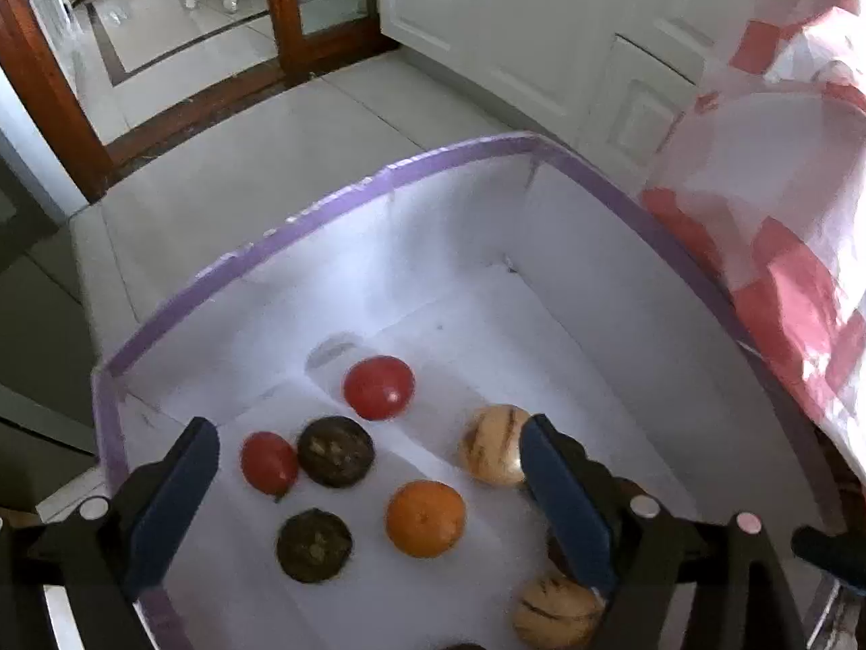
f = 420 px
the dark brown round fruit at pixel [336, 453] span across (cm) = 3.9
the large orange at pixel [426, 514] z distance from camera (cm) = 17.5
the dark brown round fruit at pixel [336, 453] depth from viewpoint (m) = 0.198
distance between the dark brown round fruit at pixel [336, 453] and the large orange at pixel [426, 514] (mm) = 54
